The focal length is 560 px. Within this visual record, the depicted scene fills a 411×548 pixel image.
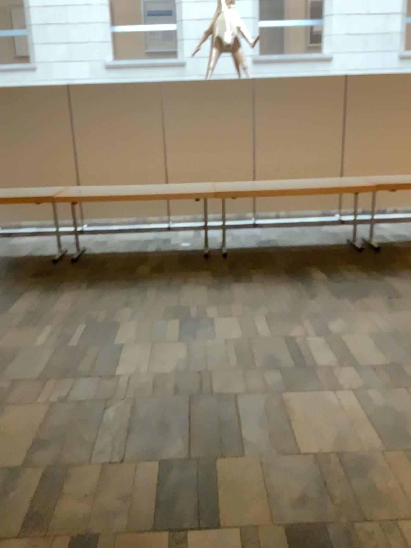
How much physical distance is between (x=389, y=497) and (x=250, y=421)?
2.66 feet

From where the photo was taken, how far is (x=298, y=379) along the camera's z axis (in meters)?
3.30

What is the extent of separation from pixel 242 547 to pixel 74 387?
1.60 metres

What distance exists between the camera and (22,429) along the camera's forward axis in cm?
285

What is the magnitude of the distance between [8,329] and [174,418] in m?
1.92

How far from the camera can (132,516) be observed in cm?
221

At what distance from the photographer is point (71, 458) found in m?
2.60

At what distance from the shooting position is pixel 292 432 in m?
2.75

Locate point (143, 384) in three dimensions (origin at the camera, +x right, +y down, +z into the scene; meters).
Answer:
(-0.37, 0.66, 3.30)

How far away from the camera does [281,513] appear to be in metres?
2.19

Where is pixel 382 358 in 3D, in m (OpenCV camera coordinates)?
(1.12, 0.54, 3.55)

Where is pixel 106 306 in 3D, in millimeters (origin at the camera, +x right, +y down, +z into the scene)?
(-837, 275, 4746)

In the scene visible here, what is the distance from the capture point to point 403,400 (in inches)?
119

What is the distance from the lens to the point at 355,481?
236 centimetres

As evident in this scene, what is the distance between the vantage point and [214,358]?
3.63 metres

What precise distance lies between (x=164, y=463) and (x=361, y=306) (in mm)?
2514
